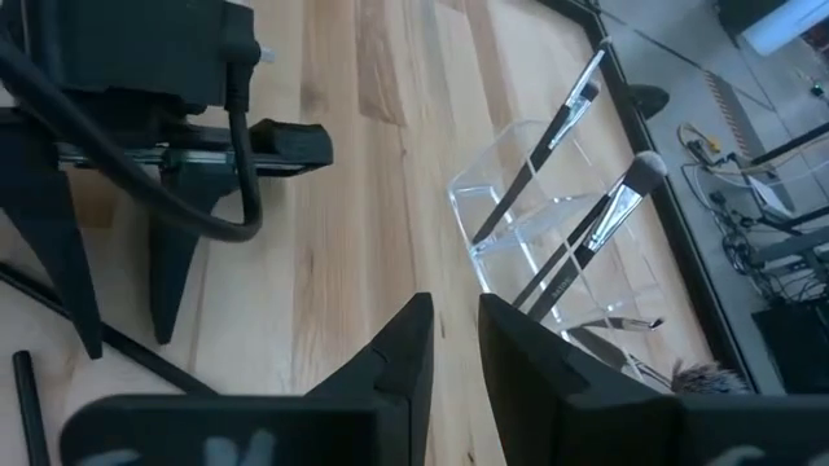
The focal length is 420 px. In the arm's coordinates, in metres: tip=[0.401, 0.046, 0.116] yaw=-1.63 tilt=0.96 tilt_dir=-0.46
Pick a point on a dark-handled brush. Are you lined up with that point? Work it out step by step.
Dark-handled brush: pixel (645, 174)
Going straight down, the gripper lands at: (310, 379)
Error right in the image ≈ 0.158 m
Error up in the image ≈ 0.117 m
Image right, in the arm's axes = (cos(yaw), sin(yaw)) = (cos(-1.63), sin(-1.63)) = (-0.059, -0.998)
Image up, in the arm's axes = (-sin(yaw), cos(yaw)) = (0.998, -0.059)
Move = error right × image right + error up × image up = 0.158 × (-0.059, -0.998) + 0.117 × (0.998, -0.059) = (0.107, -0.165) m
New position = tip + move = (0.401, 0.046) + (0.107, -0.165) = (0.508, -0.119) m
Length of the move = √(0.107² + (-0.165)²) = 0.197 m
Lined up (within 0.02 m)? 0.197 ≥ 0.02, so no
